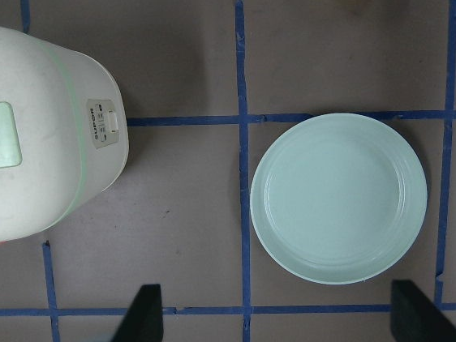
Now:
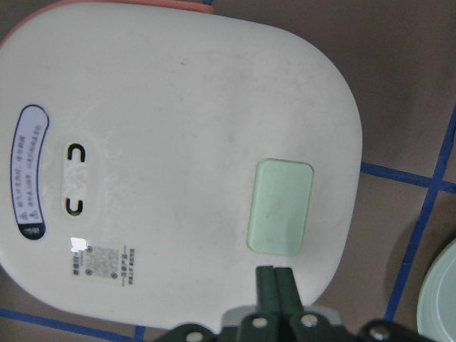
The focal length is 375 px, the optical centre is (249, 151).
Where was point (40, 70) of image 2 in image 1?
out of view
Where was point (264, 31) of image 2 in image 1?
out of view
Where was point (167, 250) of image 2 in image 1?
out of view
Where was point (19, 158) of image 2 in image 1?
out of view
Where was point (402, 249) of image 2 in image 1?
[236, 178]
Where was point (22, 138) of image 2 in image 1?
out of view
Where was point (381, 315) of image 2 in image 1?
[239, 238]
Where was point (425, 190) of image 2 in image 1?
[237, 125]
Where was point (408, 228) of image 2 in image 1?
[235, 160]
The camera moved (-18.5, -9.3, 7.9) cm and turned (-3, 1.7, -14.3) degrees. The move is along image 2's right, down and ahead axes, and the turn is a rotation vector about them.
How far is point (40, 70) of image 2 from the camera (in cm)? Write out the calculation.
In image 1: out of view, so can't triangulate
Depth ≈ 16.2 cm
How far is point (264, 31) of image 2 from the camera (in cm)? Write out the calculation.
In image 1: out of view, so can't triangulate
Depth ≈ 16.6 cm
